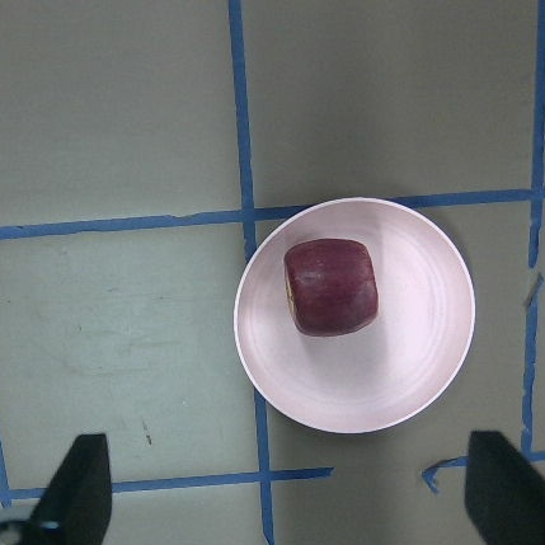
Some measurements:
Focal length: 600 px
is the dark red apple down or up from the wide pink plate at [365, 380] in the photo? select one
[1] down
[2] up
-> 2
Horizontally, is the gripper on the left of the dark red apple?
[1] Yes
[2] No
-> 1
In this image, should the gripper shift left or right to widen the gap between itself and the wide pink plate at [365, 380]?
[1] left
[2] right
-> 1
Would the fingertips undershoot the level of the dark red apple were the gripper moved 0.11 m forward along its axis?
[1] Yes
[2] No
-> 1
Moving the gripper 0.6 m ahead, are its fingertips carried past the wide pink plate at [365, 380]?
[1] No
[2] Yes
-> 2
